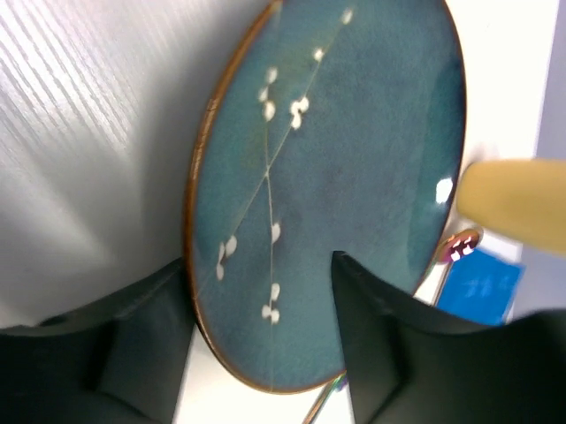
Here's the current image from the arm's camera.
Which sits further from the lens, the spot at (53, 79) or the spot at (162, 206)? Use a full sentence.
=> In this photo, of the spot at (162, 206) and the spot at (53, 79), the more distant one is the spot at (162, 206).
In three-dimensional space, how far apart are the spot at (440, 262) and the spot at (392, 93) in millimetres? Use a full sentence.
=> The distance separating the spot at (440, 262) and the spot at (392, 93) is roughly 208 millimetres.
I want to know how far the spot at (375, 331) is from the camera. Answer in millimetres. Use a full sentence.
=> The range from the camera to the spot at (375, 331) is 78 millimetres.
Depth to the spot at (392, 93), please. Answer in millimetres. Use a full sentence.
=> The spot at (392, 93) appears at a camera distance of 185 millimetres.
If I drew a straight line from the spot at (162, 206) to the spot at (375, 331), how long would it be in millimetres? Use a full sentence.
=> The segment joining the spot at (162, 206) and the spot at (375, 331) has a length of 87 millimetres.
